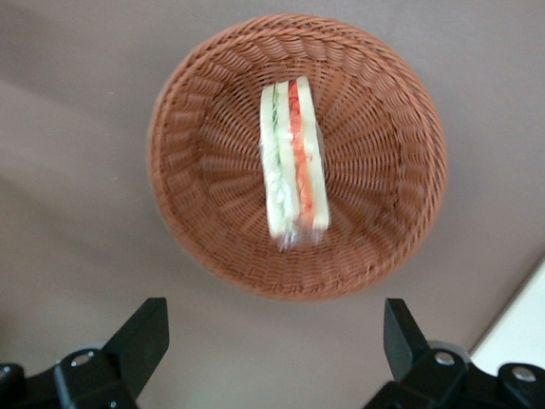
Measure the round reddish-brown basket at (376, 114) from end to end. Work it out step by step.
True span: about 28.7 cm
Endpoints: (149, 156), (445, 156)
Apparent span = 445 - 149 = 296 px
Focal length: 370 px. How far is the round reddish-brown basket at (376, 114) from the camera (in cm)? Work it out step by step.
Distance = focal length * true span / apparent span = 370 * 28.7 / 296 = 35.9 cm
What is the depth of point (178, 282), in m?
0.482
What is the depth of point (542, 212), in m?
0.416
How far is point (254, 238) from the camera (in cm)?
43.5
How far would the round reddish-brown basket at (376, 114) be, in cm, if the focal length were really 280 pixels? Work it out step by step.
Distance = focal length * true span / apparent span = 280 * 28.7 / 296 = 27.1 cm
